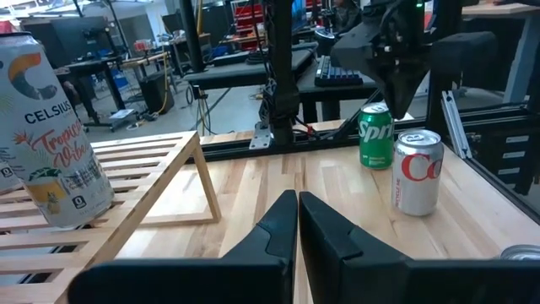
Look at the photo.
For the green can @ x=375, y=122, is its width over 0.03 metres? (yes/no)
Yes.
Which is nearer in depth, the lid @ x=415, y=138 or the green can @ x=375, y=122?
The lid.
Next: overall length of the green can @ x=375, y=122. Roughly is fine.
13 centimetres.
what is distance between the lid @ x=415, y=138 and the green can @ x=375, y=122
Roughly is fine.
12 centimetres.
